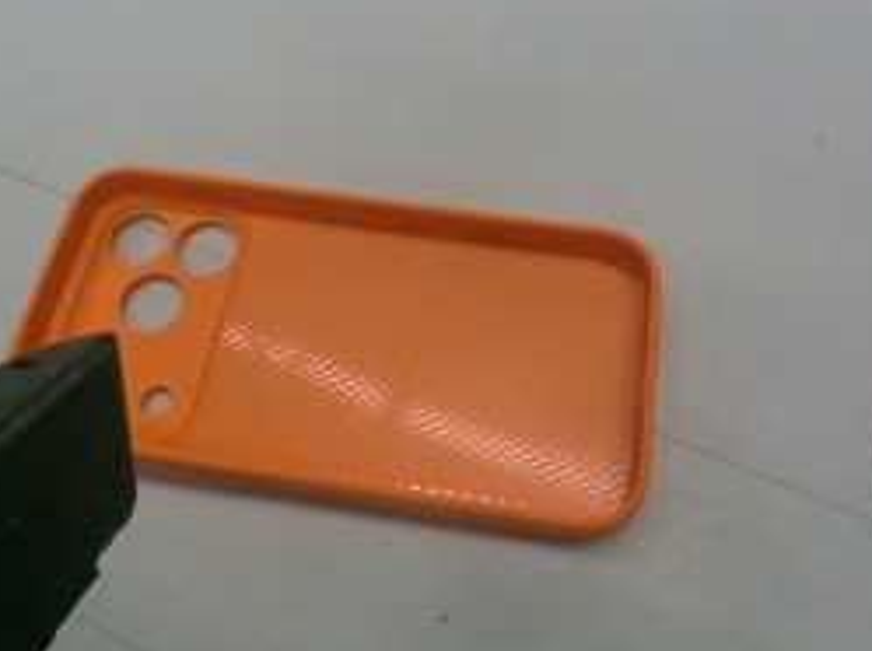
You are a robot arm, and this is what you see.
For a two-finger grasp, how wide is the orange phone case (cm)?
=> 7.6 centimeters
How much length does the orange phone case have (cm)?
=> 15.8 centimeters
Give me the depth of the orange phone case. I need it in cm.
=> 18.9 centimeters
